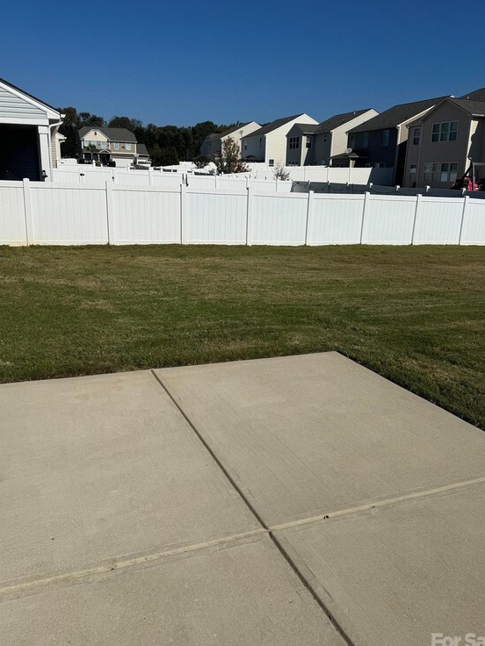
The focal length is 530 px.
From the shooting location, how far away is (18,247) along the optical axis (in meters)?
13.4

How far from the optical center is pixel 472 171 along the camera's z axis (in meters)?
36.6

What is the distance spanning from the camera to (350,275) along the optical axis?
11853 mm

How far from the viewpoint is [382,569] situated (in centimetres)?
267

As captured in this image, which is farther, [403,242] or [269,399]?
[403,242]

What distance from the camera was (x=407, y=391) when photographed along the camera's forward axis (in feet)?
16.2

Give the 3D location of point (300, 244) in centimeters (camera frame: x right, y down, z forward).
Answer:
(183, -247, 1659)

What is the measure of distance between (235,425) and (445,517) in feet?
5.40

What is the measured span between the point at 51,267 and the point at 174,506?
9.02 m

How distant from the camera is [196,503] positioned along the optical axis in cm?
312

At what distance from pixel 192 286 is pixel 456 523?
23.4 feet

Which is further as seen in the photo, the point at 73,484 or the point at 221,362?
the point at 221,362

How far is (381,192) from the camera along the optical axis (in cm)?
3259

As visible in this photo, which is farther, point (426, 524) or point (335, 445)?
point (335, 445)

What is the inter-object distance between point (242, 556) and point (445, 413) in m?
2.49

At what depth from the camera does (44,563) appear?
2584 millimetres

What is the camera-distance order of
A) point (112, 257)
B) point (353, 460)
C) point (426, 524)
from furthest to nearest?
point (112, 257) → point (353, 460) → point (426, 524)

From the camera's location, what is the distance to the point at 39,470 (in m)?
3.37

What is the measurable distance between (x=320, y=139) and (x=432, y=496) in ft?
199

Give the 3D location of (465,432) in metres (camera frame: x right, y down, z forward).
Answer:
(1.74, 0.86, 4.18)

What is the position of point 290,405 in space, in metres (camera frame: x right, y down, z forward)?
(0.41, 0.70, 4.57)

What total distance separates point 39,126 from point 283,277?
991 cm

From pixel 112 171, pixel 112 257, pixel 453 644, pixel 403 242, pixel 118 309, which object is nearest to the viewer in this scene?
pixel 453 644
